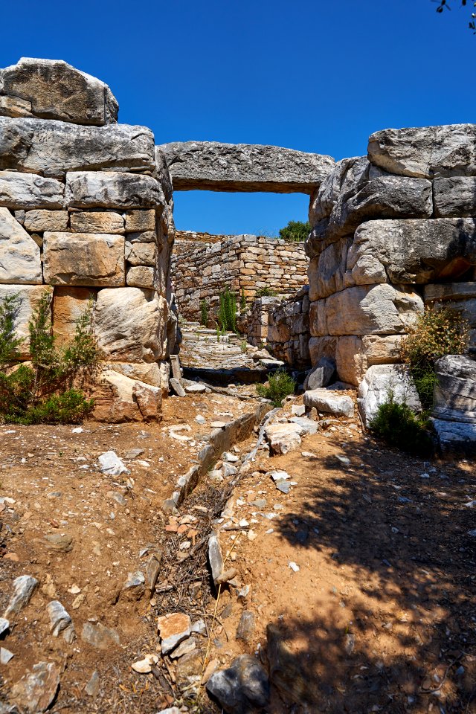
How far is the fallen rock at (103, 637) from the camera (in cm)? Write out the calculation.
Edge pixels: (82, 629), (119, 645)
Actual span ≈ 19.0 cm
Apparent span = √((119 - 82)² + (645 - 629)²) = 40 px
Focal length ≈ 420 px
Distance from the camera = focal length × actual span / apparent span = 420 × 19.0 / 40 = 199.5 cm
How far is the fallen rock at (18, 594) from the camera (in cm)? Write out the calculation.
Edge pixels: (29, 575), (6, 619)
Actual span ≈ 22.3 cm
Apparent span = √((29 - 6)² + (619 - 575)²) = 50 px
Distance from the camera = focal length × actual span / apparent span = 420 × 22.3 / 50 = 187.3 cm
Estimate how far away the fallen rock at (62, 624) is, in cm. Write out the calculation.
Edge pixels: (58, 601), (64, 641)
Actual span ≈ 18.1 cm
Apparent span = √((64 - 58)² + (641 - 601)²) = 40 px
Distance from the camera = focal length × actual span / apparent span = 420 × 18.1 / 40 = 190.1 cm
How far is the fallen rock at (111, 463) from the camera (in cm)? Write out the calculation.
Edge pixels: (100, 469), (129, 469)
Actual span ≈ 21.6 cm
Apparent span = 129 - 100 = 29 px
Distance from the camera = focal length × actual span / apparent span = 420 × 21.6 / 29 = 312.8 cm
